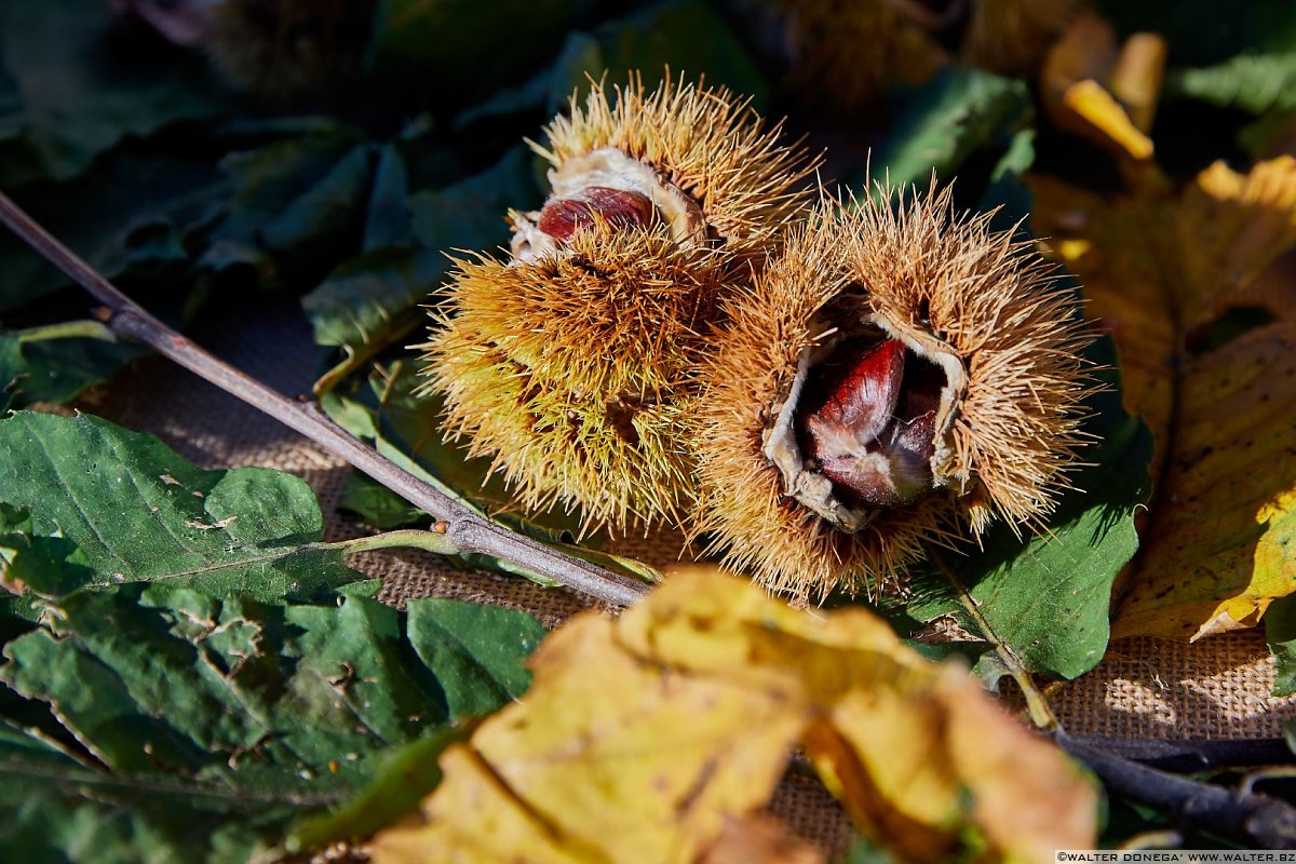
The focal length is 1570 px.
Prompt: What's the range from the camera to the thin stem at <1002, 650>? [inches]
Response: 9.4 in.

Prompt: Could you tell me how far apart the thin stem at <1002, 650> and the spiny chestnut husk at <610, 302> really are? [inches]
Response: 3.1 in.

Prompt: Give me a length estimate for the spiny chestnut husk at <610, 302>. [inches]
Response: 2.7 in.

